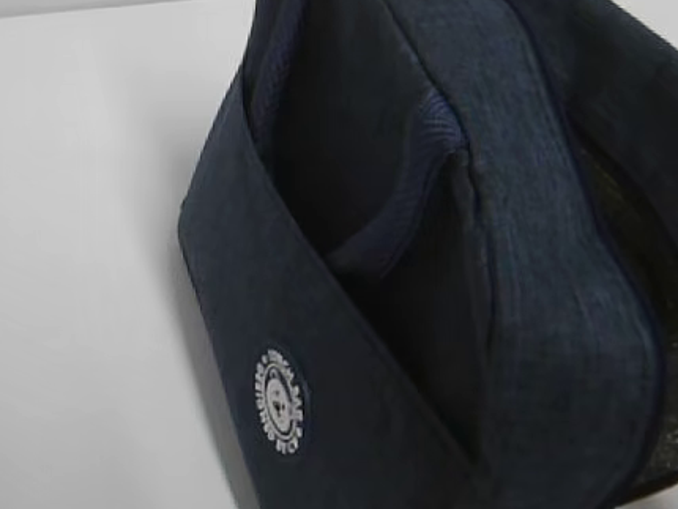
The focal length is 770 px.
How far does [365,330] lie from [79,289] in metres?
0.20

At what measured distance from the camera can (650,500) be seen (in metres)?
0.35

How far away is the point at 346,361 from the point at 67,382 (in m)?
0.16

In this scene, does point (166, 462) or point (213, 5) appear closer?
point (166, 462)

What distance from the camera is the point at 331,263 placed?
0.836ft

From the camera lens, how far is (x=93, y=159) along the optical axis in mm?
449

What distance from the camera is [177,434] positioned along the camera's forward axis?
33.8 centimetres

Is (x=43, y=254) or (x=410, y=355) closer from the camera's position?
(x=410, y=355)

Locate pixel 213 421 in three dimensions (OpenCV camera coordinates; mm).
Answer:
(-54, 71, 345)

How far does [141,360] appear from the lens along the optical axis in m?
0.36

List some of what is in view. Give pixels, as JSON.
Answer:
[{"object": "bag", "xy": [494, 248]}]

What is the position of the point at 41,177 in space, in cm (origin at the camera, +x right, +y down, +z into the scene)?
(-16.3, -4.3, 43.2)

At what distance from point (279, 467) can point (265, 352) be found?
0.04m

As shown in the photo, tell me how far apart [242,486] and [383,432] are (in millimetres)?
115

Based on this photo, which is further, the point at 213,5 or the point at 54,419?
the point at 213,5

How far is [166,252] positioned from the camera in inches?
16.08

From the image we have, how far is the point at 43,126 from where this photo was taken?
1.513 feet

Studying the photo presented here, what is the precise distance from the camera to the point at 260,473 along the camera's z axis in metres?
0.30
